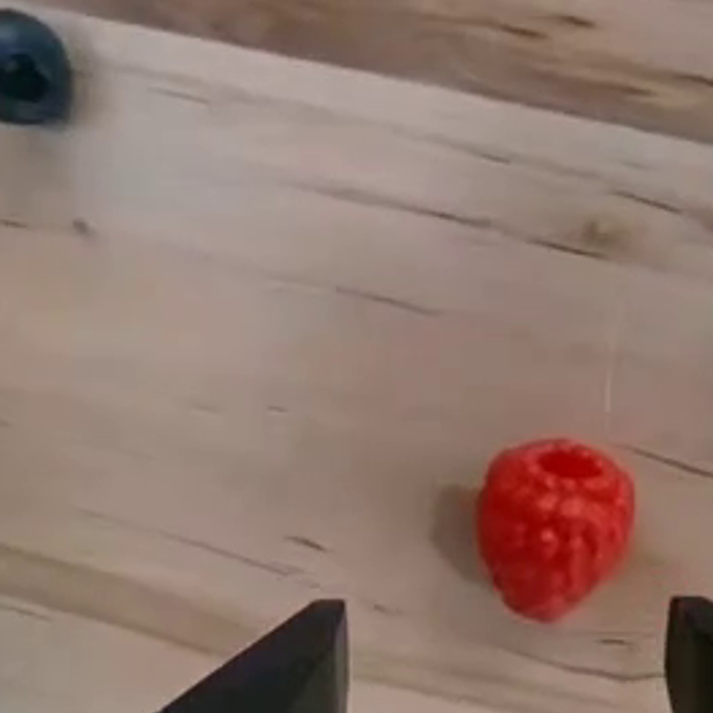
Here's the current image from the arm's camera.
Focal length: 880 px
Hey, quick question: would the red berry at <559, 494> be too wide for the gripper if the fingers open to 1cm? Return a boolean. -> true
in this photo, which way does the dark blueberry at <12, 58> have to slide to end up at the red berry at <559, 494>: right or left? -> right
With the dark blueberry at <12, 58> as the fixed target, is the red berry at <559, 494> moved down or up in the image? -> up
